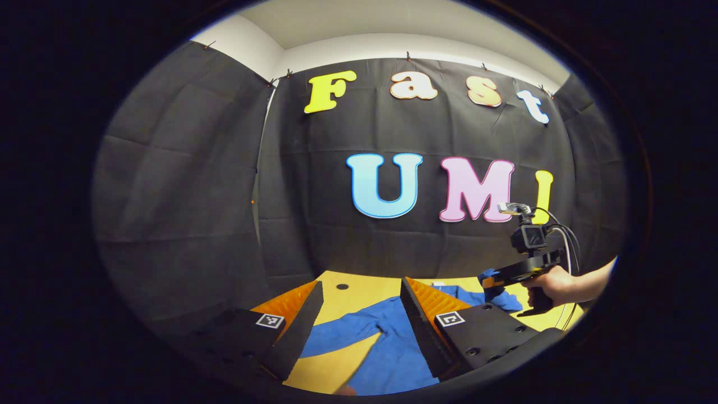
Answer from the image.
1. Tell me the distance from the viewpoint to the point at 300,163. Tell me briefly.
The camera is separated from the point at 300,163 by 81.9 cm.
2. Check whether the distance from the camera to the point at 325,280 is below 100 cm.
Yep.
3. What is the distance between the point at 475,108 and the point at 325,280, measured point to point? Tell me briefly.
The straight-line distance between the point at 475,108 and the point at 325,280 is 111.4 cm.
4. Check whether the distance from the camera to the point at 475,108 is below 120 cm.
Yep.
5. Could you estimate how far the point at 493,132 is from the camera? Tell me briefly.
From the viewpoint of this photo, the point at 493,132 is 56.1 cm away.
6. what depth is the point at 399,226 at
Tell me briefly.
The point at 399,226 appears at a camera distance of 76.1 cm.
7. I want to know how far the point at 453,123 is from the camera. Tell me briefly.
Along the camera's viewing axis, the point at 453,123 is 61.2 cm out.
